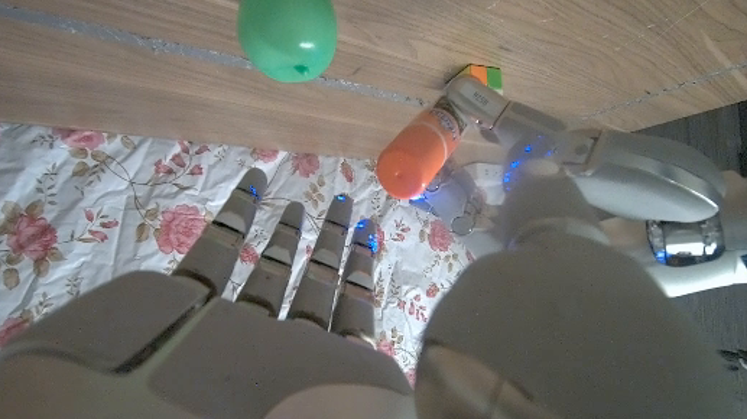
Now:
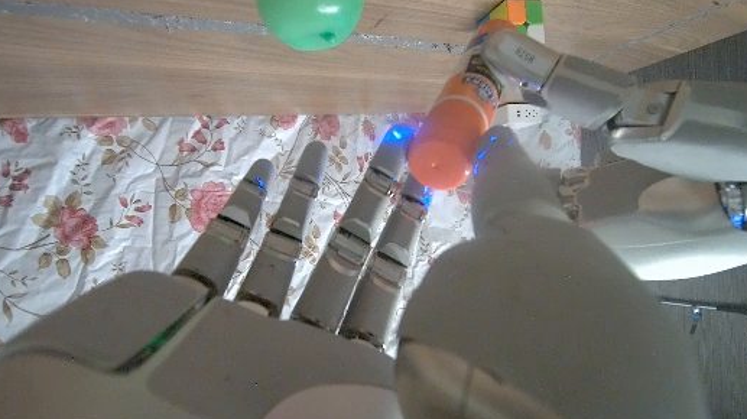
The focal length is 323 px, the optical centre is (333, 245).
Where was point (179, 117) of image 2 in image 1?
[160, 139]
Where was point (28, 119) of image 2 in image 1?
[0, 123]
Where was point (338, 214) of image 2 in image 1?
[310, 249]
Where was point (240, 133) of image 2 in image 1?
[219, 161]
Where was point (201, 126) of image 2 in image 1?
[181, 150]
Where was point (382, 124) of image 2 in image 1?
[360, 168]
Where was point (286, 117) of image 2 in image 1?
[267, 151]
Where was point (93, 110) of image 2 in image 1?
[71, 122]
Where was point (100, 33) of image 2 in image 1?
[86, 46]
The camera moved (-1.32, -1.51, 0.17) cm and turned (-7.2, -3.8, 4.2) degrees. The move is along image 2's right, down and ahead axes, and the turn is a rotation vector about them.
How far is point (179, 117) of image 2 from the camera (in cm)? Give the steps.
Same point in image 1: (160, 139)
Lens distortion: small, but non-square pixels can throw off triangulation
Depth by eye ~ 53.7 cm
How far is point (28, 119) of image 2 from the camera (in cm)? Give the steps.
Same point in image 1: (0, 123)
Lens distortion: small, but non-square pixels can throw off triangulation
Depth by eye ~ 44.7 cm
